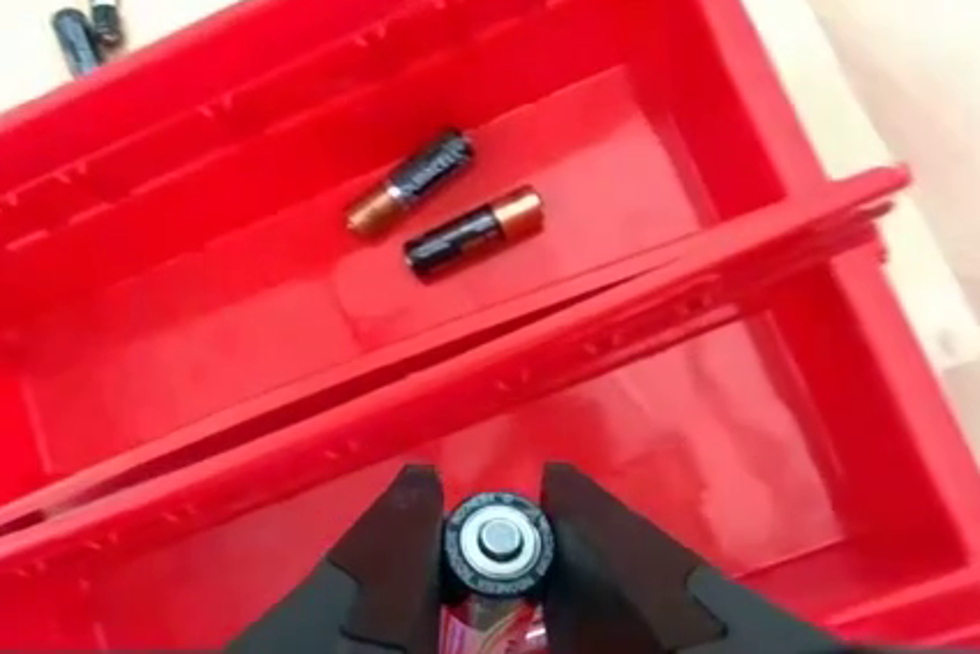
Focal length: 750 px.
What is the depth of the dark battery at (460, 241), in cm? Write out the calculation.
True size ≈ 4.9 cm
Opposite edges: (410, 265), (542, 203)
Size in the image = √((542 − 410)² + (265 − 203)²) = 146 px
Distance = focal length × true size / size in the image = 750 × 4.9 / 146 = 25.2 cm
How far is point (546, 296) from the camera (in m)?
0.160
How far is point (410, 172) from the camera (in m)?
0.259
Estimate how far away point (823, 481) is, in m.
0.239
